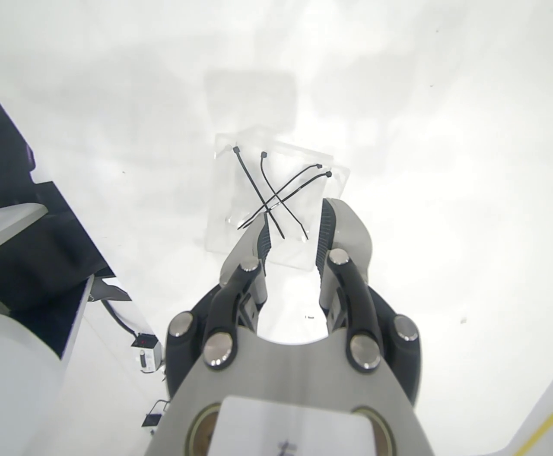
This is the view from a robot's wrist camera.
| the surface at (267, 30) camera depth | 13.4 cm |
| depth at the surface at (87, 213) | 18.3 cm |
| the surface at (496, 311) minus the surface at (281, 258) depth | 4.3 cm |
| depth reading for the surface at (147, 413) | 164.8 cm |
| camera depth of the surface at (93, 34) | 13.1 cm |
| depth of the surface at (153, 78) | 14.3 cm |
